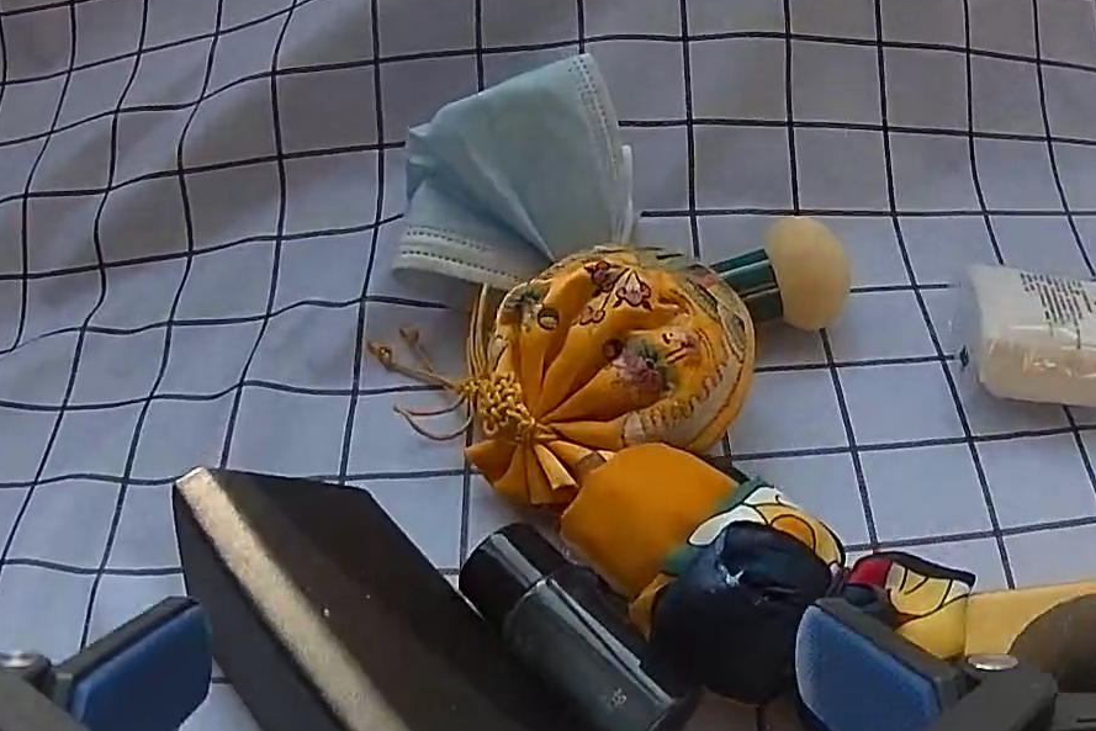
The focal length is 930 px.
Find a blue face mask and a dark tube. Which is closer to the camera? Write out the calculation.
Blue face mask: at (520, 174), depth: about 29.0 cm
Dark tube: at (576, 636), depth: about 21.9 cm
Compare the depths: 21.9 < 29.0
Closer to the camera: dark tube
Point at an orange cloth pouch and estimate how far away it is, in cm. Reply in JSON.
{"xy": [613, 359], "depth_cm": 25.4}
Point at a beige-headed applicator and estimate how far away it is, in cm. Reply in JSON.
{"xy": [798, 291], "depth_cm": 28.6}
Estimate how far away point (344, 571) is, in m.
0.214
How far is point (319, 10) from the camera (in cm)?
32.7
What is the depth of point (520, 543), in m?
0.237
